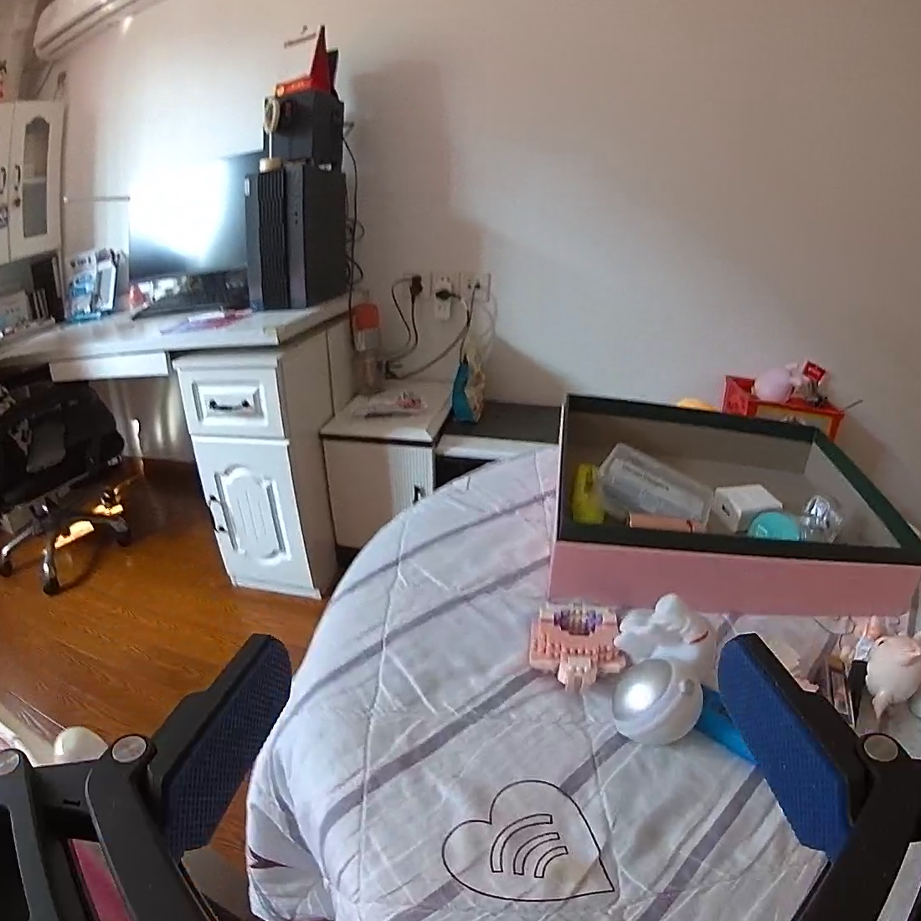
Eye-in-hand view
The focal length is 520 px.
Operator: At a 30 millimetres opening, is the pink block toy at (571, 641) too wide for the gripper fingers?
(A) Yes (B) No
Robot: A
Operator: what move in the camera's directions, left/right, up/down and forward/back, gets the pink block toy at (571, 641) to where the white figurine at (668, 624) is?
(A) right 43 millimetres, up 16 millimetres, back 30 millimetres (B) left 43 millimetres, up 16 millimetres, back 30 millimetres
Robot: A
